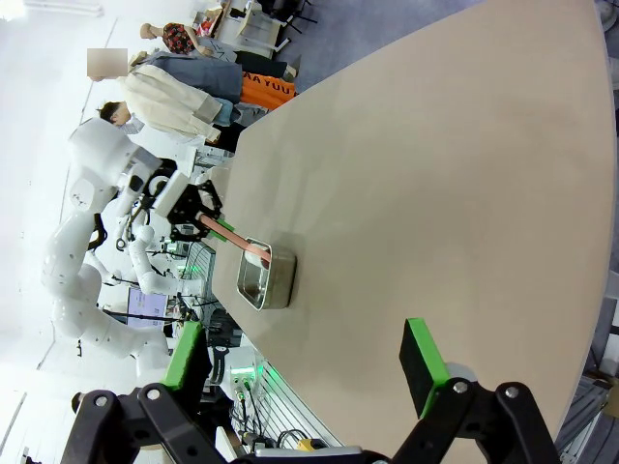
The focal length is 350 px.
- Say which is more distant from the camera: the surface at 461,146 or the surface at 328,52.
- The surface at 328,52
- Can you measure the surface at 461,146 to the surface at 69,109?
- 5.61 metres
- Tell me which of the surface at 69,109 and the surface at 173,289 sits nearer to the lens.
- The surface at 173,289
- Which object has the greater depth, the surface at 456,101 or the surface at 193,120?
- The surface at 193,120
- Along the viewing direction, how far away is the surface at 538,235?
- 0.26 metres
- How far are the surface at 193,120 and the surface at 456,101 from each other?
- 1.65 metres
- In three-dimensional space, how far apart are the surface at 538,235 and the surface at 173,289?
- 2.14 metres
